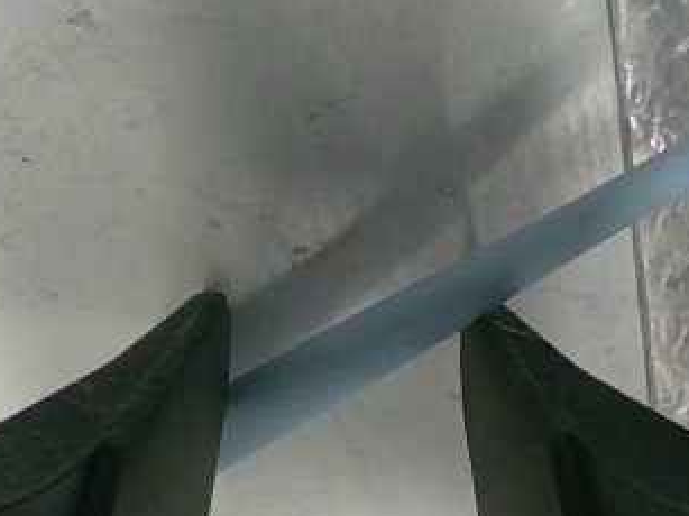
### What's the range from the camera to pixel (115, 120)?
5.1 inches

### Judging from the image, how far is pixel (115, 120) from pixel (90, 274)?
1.1 inches

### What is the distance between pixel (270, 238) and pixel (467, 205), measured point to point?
1.3 inches

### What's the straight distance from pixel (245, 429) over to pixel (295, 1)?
2.8 inches

